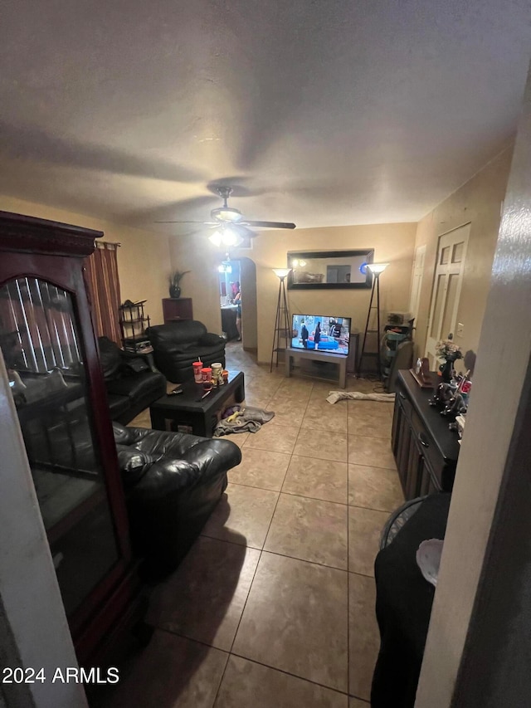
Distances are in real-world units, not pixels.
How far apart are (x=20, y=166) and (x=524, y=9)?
288 centimetres

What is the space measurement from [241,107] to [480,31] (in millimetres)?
953

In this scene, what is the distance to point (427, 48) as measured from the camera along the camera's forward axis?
3.36 feet

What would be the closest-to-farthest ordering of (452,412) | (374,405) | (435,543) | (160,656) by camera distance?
1. (435,543)
2. (160,656)
3. (452,412)
4. (374,405)

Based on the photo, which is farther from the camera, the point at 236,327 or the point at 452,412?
the point at 236,327

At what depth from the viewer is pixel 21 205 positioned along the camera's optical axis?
3.04 metres

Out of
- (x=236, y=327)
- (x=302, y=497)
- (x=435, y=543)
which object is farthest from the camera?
(x=236, y=327)

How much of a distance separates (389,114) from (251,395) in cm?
334

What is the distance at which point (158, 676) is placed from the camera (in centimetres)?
123

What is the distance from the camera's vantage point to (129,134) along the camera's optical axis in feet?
5.36

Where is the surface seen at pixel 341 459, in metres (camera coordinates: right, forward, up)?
(0.71, 2.68, -0.99)

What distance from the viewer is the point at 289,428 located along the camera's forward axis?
127 inches

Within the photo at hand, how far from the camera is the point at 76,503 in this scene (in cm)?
105

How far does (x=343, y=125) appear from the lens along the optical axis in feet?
5.07

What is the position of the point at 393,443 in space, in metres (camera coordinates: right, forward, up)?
(1.21, 2.69, -0.84)

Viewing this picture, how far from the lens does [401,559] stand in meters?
0.93

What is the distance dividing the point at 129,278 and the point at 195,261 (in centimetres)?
139

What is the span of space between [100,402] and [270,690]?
4.54ft

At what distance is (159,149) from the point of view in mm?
1823

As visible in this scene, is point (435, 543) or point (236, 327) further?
point (236, 327)

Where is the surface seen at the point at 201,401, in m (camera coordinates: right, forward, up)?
(-0.64, 2.85, -0.47)

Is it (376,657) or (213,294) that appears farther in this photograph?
(213,294)

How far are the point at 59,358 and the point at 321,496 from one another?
2.02 meters
